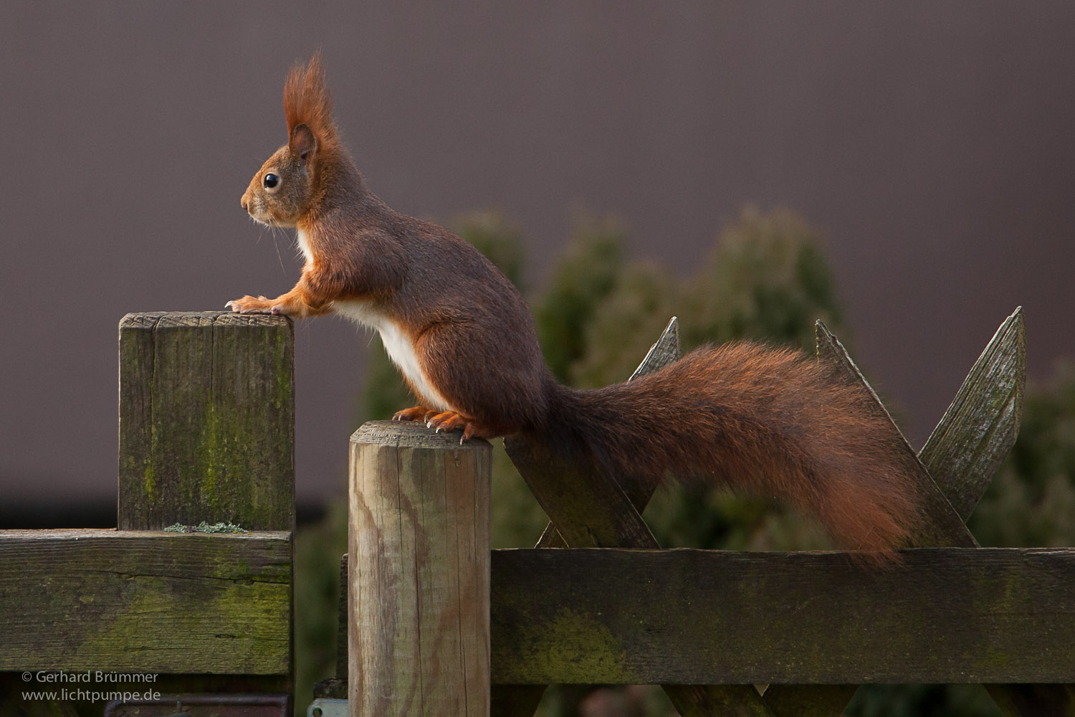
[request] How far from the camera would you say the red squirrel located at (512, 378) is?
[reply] 79.1 cm.
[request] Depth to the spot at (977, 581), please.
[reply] 75.2 cm.
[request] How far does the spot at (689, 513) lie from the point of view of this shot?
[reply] 110.4 cm.
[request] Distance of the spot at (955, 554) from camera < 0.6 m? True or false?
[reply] False.
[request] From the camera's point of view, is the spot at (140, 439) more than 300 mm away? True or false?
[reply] True.
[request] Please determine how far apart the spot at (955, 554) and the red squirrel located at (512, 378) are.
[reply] 22.6 cm.
